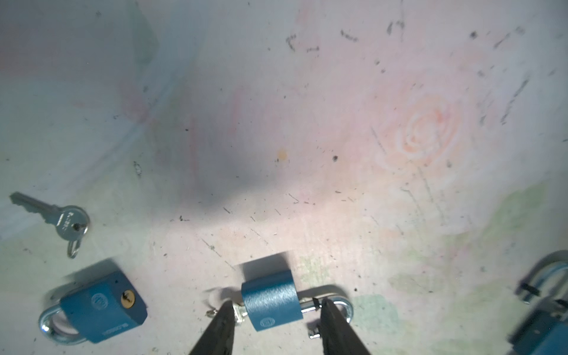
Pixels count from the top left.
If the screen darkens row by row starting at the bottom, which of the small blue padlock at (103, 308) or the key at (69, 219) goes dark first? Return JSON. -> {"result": "the small blue padlock"}
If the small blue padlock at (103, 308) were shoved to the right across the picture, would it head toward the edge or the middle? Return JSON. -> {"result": "the middle"}
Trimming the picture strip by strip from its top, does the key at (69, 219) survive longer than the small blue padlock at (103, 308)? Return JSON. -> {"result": "no"}
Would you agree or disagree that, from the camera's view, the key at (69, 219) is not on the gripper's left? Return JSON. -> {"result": "disagree"}
